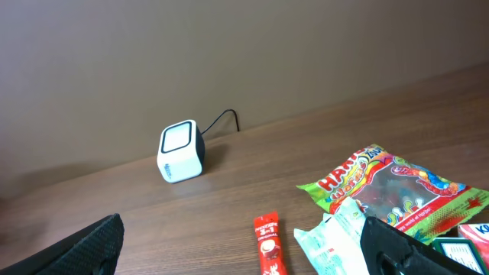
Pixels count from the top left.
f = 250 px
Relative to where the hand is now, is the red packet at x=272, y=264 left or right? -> right
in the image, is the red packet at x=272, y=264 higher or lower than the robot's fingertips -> lower
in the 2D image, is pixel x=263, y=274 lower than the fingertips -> yes
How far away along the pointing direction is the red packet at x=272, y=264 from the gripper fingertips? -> approximately 0.113 m
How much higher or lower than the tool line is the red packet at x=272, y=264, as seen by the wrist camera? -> down by 0.164 m
